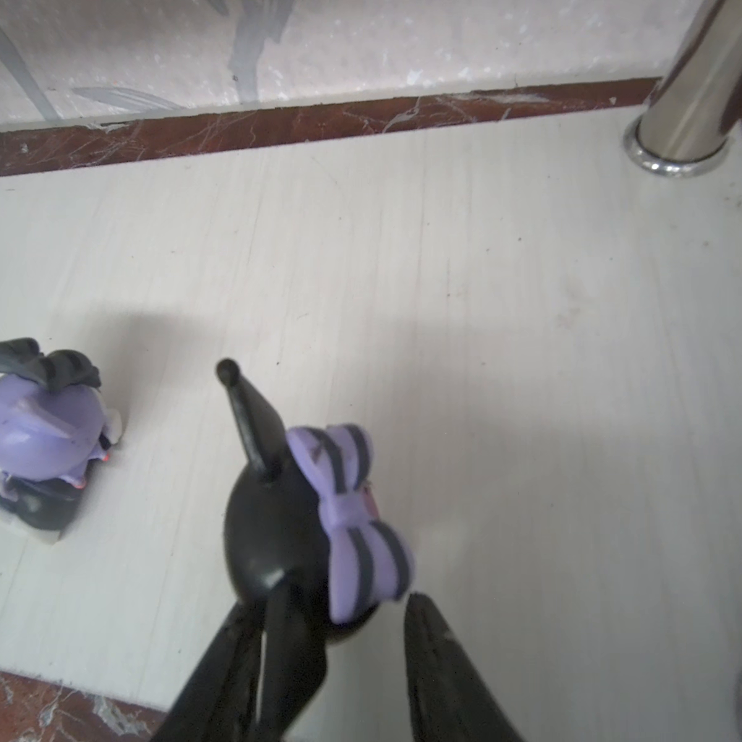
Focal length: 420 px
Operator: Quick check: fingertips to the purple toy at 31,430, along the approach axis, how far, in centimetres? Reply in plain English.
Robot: I'd say 3.6 centimetres.
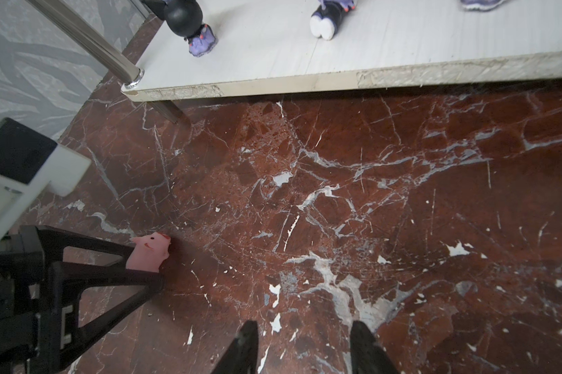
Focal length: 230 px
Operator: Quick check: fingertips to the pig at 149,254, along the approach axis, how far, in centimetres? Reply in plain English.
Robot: I'd say 11.7 centimetres.
